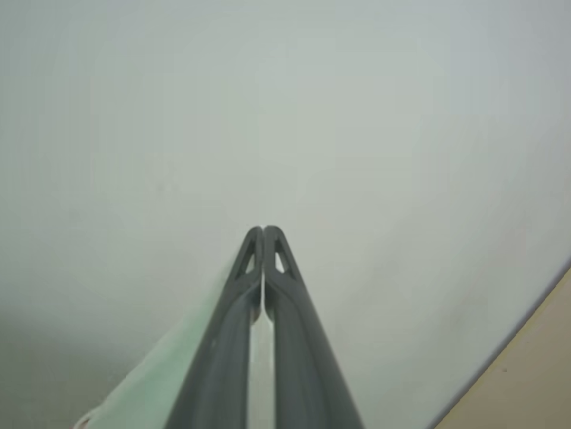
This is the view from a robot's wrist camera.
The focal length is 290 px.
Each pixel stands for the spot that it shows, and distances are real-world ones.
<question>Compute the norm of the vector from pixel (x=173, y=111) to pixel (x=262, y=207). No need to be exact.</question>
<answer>The estimated distance from pixel (x=262, y=207) to pixel (x=173, y=111) is 24 centimeters.</answer>
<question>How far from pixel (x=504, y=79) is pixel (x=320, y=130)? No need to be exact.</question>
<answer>Pixel (x=504, y=79) lies at a distance from pixel (x=320, y=130) of about 51 centimeters.</answer>
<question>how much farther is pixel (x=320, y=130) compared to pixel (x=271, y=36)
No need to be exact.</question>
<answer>Compared with pixel (x=271, y=36), pixel (x=320, y=130) is farther from the lens by 9 centimeters.</answer>
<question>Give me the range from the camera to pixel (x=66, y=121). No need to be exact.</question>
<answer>From the lens, pixel (x=66, y=121) is about 41 centimeters away.</answer>
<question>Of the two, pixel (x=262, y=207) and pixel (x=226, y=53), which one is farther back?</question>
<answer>Of pixel (x=262, y=207) and pixel (x=226, y=53), the one farther from the camera is pixel (x=262, y=207).</answer>
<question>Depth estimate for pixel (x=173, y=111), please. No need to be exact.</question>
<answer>From where the picture was taken, pixel (x=173, y=111) is about 48 centimeters away.</answer>
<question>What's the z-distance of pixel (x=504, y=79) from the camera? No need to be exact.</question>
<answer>The depth of pixel (x=504, y=79) is 74 centimeters.</answer>
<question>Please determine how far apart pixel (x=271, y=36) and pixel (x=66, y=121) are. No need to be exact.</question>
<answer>The distance separating pixel (x=271, y=36) and pixel (x=66, y=121) is roughly 37 centimeters.</answer>
